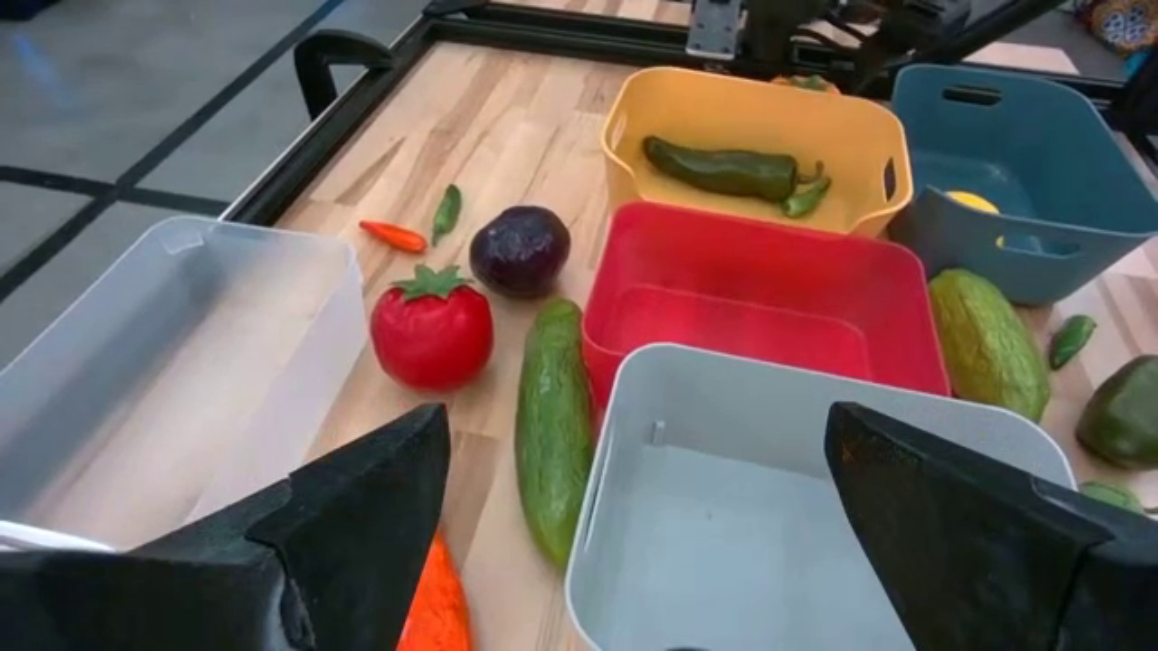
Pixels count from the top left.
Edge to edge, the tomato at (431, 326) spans 65mm.
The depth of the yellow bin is 485mm.
